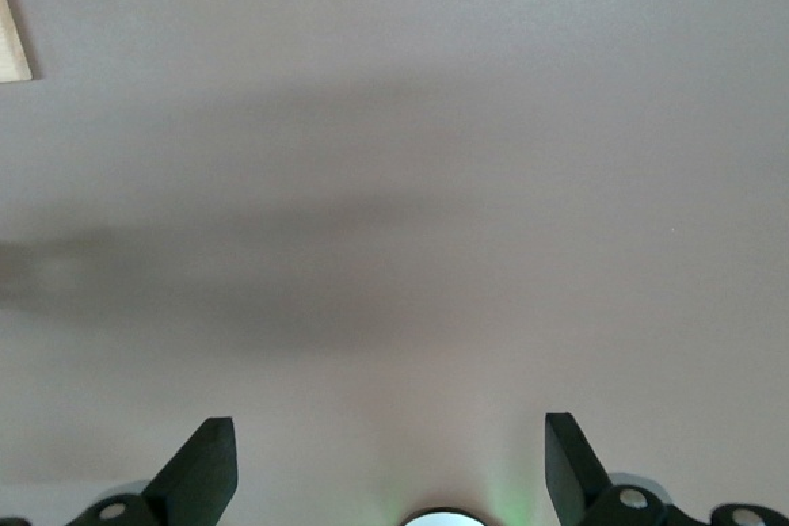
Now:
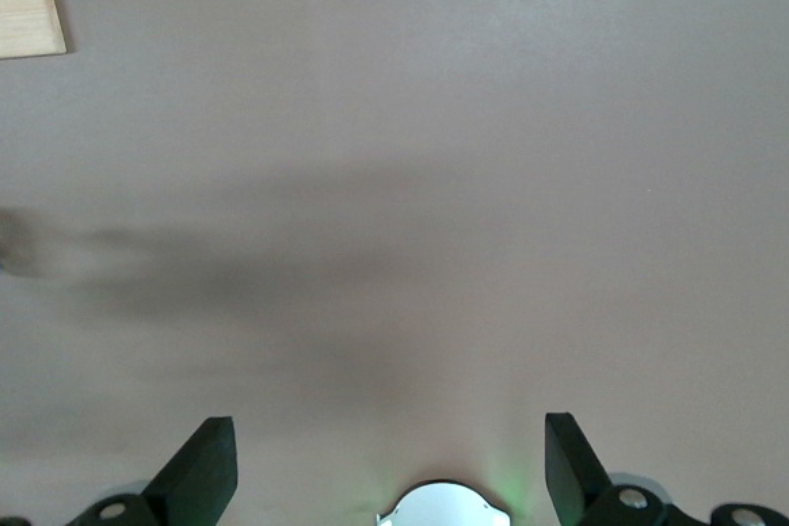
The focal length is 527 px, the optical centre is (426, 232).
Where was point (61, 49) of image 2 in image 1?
[26, 76]
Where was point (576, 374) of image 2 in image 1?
[584, 409]
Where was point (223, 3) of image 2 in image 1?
[200, 25]
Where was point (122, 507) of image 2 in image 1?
on the gripper
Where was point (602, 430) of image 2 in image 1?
[609, 462]
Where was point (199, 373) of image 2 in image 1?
[195, 403]
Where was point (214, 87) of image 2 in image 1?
[196, 116]
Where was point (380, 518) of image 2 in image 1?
out of view
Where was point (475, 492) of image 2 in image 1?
[478, 521]
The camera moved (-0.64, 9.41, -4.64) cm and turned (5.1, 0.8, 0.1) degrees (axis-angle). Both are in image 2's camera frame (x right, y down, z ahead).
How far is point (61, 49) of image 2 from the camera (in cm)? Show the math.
In image 1: (26, 76)
Lens distortion: small
With the camera's turn undone = (26, 76) rotated by (-5.1, -0.8, -0.1) degrees = (23, 125)
Disparity in y = 125 - 49 = 76 px
Pixels from centre = 125 - 232 = -107 px
Depth = (focal length × move down - pixels from centre × move ahead) / disparity = (527 × 9.41 - (-107) × (-4.64)) / 76 = (4959.07 - 496.48) / 76 = 4462.59 / 76 = 58.7 cm
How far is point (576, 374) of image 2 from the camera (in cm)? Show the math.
In image 1: (584, 409)
Lens distortion: small
With the camera's turn undone = (584, 409) rotated by (-5.1, -0.8, -0.1) degrees = (582, 462)
Disparity in y = 462 - 374 = 88 px
Pixels from centre = 462 - 232 = 230 px
Depth = (focal length × move down - pixels from centre × move ahead) / disparity = (527 × 9.41 - 230 × (-4.64)) / 88 = (4959.07 - (-1067.2)) / 88 = 6026.27 / 88 = 68.5 cm
